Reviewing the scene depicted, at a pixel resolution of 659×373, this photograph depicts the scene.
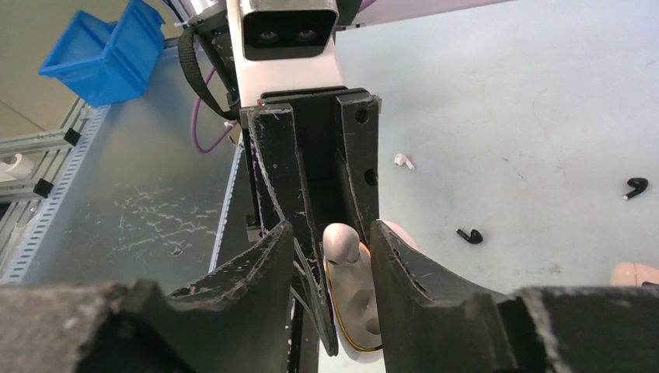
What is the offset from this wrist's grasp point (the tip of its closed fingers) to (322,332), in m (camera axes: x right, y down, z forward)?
(-0.004, 0.052, 0.012)

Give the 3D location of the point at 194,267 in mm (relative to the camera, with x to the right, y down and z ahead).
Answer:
(-193, 113, 468)

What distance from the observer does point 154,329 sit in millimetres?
40

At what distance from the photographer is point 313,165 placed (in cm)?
19.3

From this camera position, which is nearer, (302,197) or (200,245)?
(302,197)

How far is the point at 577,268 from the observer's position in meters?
0.362

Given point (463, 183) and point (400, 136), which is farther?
point (400, 136)

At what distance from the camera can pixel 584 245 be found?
37.2 cm

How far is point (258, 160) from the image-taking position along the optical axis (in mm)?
164

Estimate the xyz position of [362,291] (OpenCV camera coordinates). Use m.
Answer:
(0.013, 0.045, 0.144)

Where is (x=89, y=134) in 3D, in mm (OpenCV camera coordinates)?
(-506, -109, 691)

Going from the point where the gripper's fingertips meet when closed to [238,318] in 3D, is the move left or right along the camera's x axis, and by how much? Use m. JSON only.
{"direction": "left", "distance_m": 0.017}

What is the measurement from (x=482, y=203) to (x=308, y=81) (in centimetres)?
32.6

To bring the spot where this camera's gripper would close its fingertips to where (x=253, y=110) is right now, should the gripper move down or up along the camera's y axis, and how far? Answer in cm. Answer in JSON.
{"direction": "up", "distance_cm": 5.4}

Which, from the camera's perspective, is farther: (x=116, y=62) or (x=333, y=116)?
(x=116, y=62)

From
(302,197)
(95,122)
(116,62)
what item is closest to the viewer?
(302,197)

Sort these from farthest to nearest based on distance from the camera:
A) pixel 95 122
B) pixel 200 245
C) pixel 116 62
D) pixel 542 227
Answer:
pixel 95 122, pixel 116 62, pixel 200 245, pixel 542 227

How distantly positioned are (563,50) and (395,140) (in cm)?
30.6

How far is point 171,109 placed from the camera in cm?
67.2

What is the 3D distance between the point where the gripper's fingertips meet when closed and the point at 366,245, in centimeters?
3.0

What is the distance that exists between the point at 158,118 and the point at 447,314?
2.413 ft

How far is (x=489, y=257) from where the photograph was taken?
1.275 feet

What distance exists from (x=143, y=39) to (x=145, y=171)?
342mm

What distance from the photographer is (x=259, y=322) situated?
0.253 feet

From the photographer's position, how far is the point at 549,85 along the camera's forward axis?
494mm

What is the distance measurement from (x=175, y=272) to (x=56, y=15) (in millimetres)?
877

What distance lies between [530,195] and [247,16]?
1.328 ft
